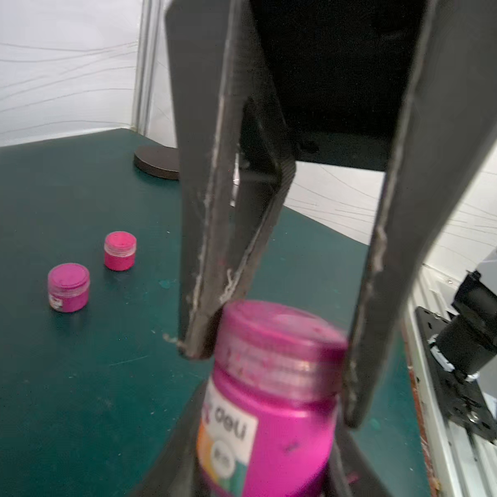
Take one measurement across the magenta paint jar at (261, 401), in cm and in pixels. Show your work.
Real size ≈ 3.2 cm
Edge pixels: (206, 393), (336, 413)
Apparent size = √((336 − 206)² + (413 − 393)²) = 132 px
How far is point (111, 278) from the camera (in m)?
0.326
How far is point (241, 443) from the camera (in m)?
0.060
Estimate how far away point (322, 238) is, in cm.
59.8
